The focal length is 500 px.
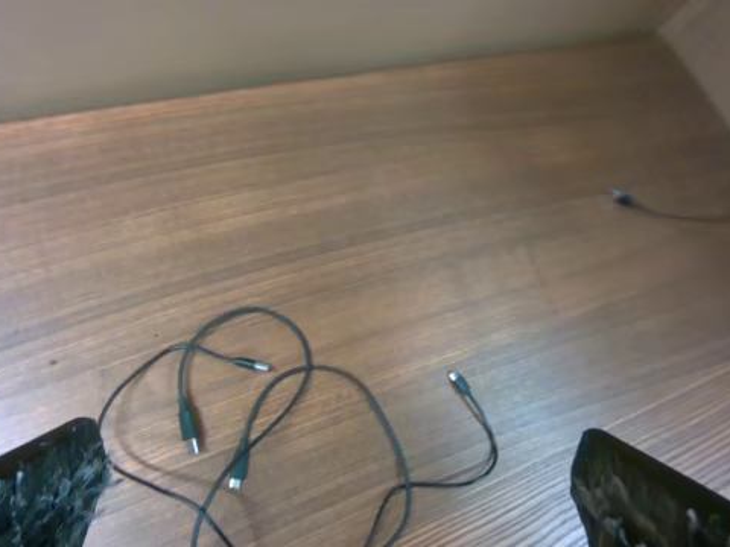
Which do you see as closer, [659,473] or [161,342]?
[659,473]

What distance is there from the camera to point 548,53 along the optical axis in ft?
2.497

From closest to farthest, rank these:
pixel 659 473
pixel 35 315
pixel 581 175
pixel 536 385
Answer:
1. pixel 659 473
2. pixel 35 315
3. pixel 536 385
4. pixel 581 175

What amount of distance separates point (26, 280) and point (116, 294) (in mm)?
79

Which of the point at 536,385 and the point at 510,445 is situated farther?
the point at 536,385

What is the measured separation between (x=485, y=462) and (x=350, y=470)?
137 mm

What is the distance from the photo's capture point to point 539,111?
0.704 m

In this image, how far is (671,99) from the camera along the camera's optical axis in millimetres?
795

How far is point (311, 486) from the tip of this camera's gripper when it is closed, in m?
0.377

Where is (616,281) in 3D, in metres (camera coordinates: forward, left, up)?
(0.619, -0.310, -0.010)

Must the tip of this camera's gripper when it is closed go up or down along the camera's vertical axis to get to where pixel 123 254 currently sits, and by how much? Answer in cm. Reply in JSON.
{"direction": "up", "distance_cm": 5.2}

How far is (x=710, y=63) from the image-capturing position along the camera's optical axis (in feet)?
2.667

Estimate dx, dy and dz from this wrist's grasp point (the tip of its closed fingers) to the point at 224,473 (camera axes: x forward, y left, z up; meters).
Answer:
(0.326, 0.117, -0.139)

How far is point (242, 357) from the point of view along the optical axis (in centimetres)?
46.2

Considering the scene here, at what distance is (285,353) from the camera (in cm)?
47.6

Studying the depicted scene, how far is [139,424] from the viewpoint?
418 millimetres

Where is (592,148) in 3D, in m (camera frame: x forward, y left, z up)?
(0.703, -0.319, 0.176)

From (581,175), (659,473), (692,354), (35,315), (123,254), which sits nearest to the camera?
(659,473)

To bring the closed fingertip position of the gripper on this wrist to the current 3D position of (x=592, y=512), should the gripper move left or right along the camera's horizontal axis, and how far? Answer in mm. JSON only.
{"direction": "right", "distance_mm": 46}

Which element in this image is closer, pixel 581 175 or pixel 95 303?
pixel 95 303

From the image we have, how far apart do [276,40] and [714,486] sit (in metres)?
0.692

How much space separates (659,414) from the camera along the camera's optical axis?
0.561 metres

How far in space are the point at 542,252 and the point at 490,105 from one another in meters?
0.224

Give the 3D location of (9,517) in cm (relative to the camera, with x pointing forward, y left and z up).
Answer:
(6.7, 5.0, -3.5)

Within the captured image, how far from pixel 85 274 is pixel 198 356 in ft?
0.437

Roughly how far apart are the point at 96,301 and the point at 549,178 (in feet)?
1.825

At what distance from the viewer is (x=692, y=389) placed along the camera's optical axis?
0.585 metres
